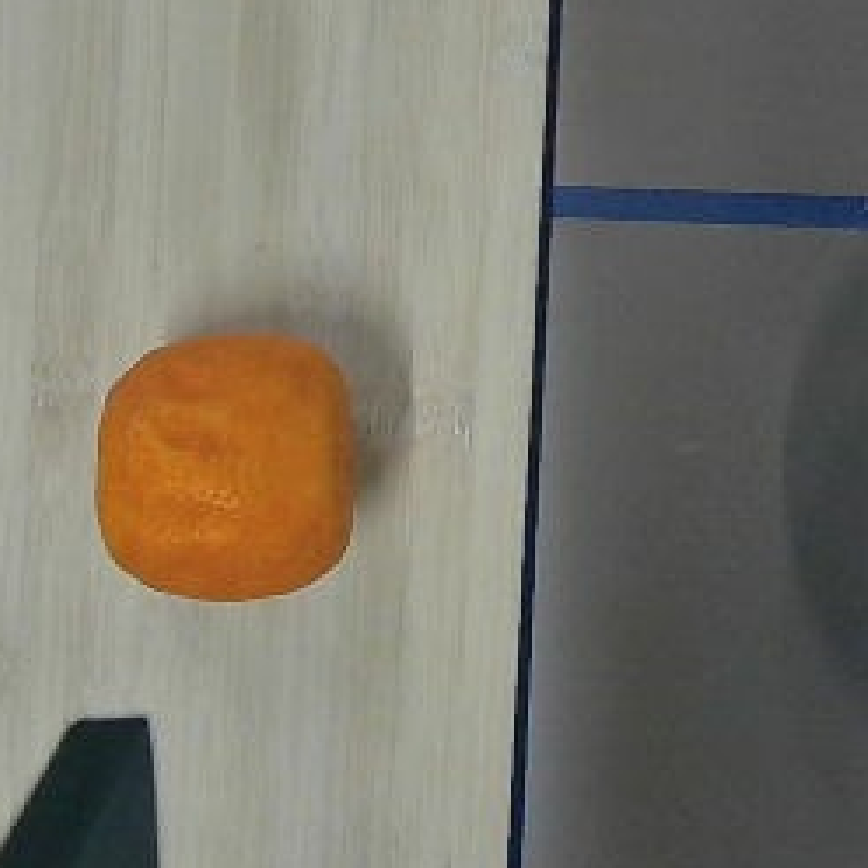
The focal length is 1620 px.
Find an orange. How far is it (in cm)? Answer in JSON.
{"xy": [225, 435], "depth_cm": 43.4}
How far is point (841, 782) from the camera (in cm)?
50.6
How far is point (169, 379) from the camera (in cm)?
44.2
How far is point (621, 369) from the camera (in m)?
0.500
